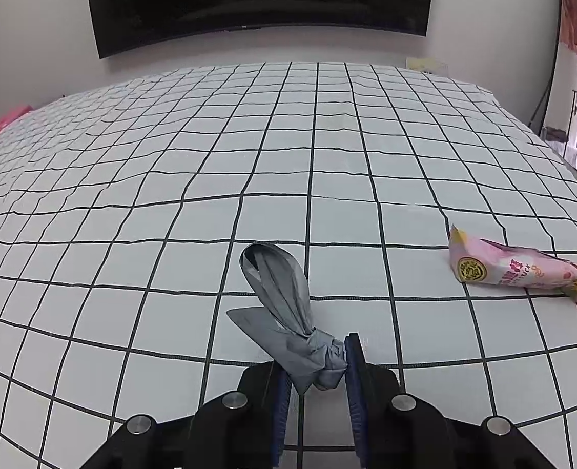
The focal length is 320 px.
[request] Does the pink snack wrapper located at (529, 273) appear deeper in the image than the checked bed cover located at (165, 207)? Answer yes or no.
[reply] No.
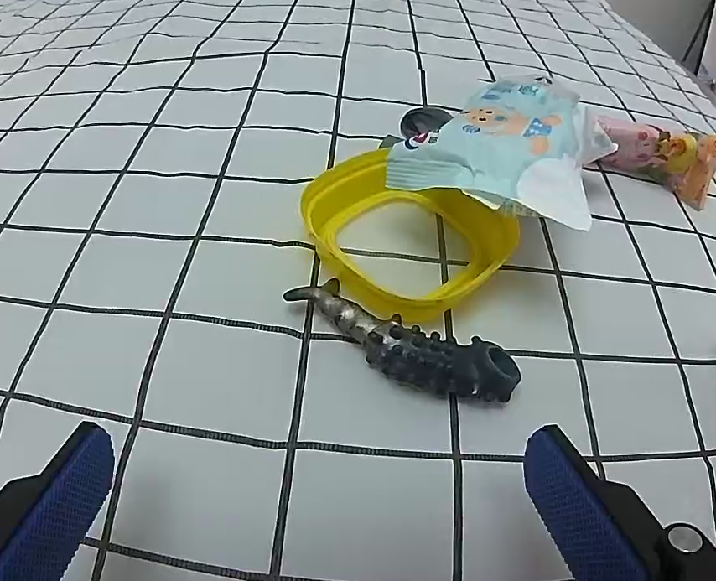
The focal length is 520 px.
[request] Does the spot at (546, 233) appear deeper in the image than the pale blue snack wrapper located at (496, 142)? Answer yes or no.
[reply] Yes.
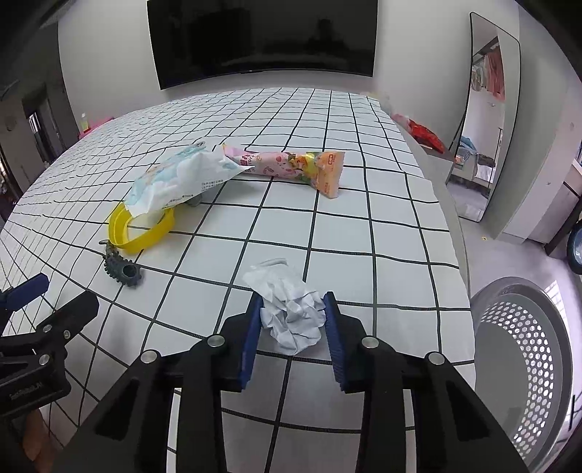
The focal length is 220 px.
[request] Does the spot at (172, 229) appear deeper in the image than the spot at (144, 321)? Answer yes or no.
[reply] Yes.
